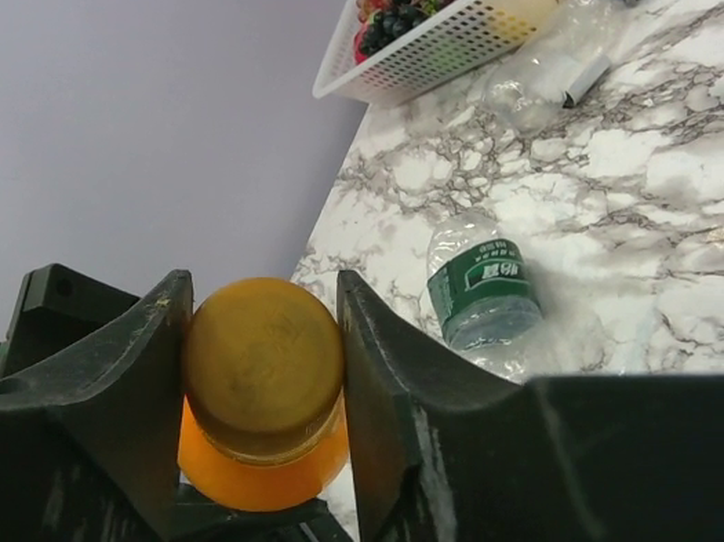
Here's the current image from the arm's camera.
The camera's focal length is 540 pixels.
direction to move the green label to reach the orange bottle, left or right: left
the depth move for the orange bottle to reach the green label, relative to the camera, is farther
